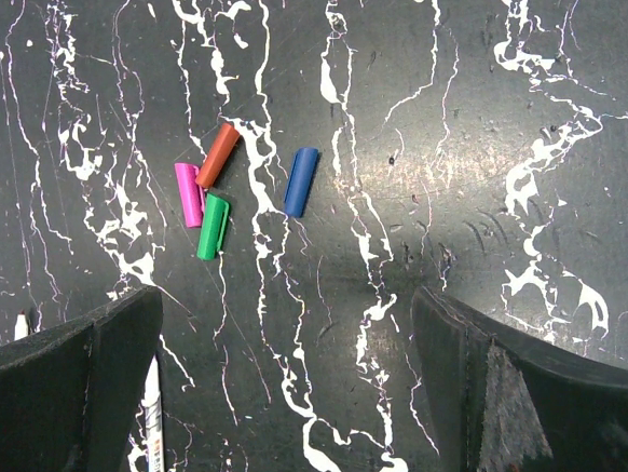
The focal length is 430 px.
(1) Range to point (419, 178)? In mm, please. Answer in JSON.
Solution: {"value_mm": 246}
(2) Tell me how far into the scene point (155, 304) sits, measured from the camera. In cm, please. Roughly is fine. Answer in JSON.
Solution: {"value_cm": 14}
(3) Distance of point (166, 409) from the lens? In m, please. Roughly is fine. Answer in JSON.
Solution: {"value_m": 0.29}
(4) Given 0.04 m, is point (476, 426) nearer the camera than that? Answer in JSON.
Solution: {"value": false}
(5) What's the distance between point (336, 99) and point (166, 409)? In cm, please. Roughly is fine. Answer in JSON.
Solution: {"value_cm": 24}
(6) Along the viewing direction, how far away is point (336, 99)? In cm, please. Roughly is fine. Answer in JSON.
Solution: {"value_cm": 26}
